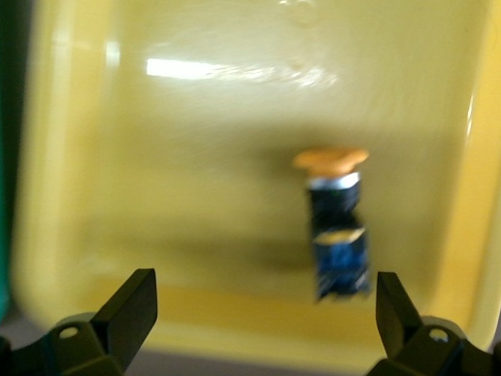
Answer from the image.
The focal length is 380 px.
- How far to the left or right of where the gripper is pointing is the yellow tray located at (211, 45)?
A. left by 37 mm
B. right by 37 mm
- A.
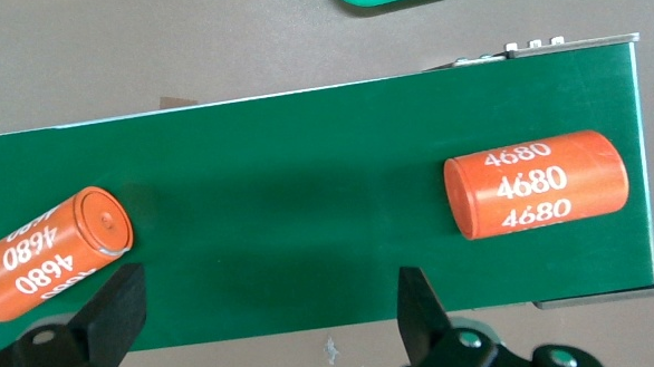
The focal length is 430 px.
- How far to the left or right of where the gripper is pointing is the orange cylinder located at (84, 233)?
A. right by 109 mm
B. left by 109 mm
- B.
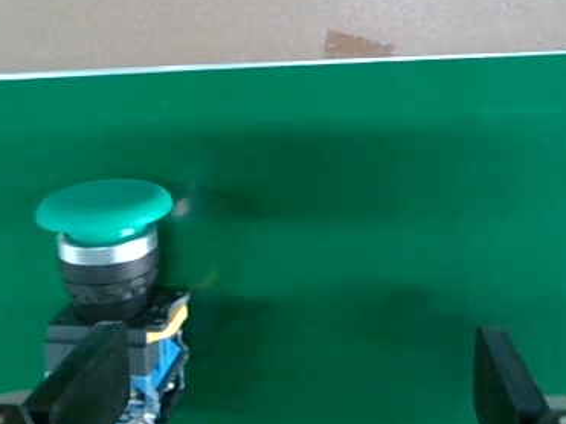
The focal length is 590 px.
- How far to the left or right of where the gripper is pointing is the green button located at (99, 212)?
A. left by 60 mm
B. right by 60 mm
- A.
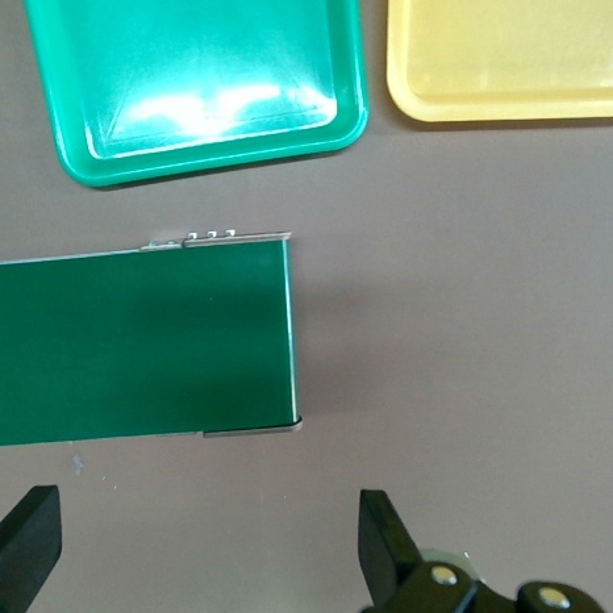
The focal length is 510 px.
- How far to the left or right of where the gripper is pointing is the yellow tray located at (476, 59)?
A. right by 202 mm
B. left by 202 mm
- A.
